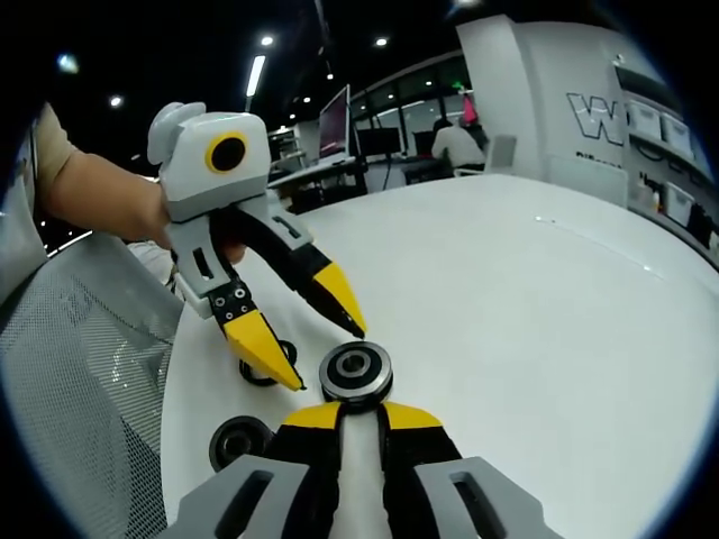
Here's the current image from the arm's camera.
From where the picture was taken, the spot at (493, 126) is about 160 cm away.
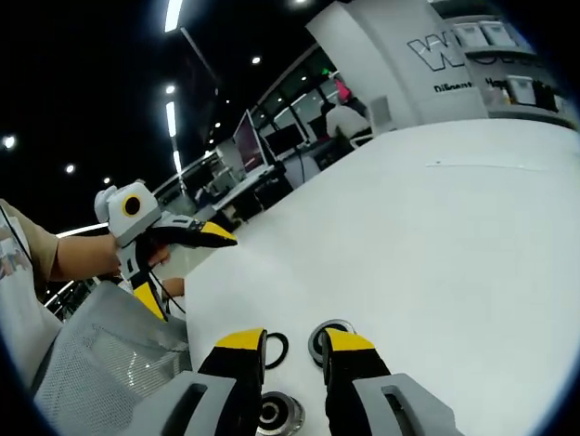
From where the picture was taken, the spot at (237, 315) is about 25 cm away.
